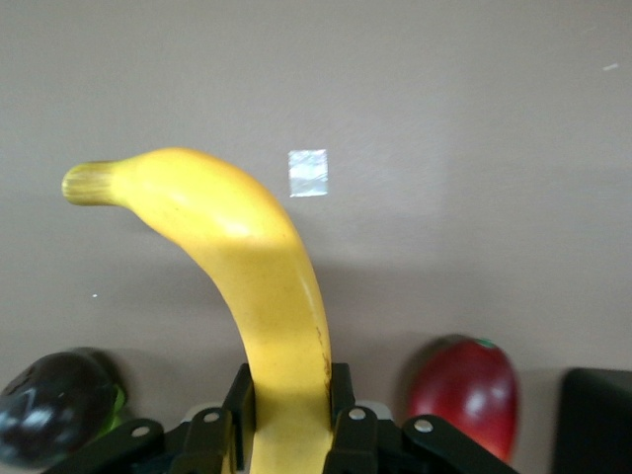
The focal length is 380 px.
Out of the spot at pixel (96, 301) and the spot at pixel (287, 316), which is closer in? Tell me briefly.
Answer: The spot at pixel (287, 316), it seems.
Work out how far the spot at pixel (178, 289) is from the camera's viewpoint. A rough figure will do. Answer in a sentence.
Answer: The depth is 25 cm.
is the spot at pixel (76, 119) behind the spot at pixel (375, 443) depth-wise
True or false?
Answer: true
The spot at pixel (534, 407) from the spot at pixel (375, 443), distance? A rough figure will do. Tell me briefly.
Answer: 22 cm
